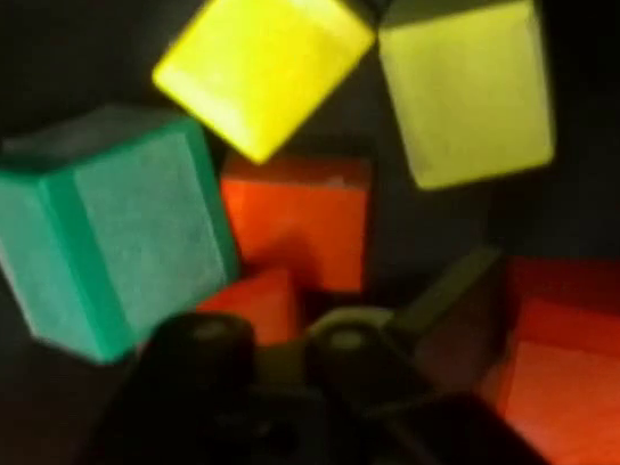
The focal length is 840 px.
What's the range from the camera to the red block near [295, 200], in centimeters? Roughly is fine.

18 cm

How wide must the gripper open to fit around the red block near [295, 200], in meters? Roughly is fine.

0.03 m

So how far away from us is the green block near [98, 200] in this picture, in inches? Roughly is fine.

6 in

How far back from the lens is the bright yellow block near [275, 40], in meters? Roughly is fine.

0.16 m

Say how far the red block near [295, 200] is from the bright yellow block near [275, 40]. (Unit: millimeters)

34 mm

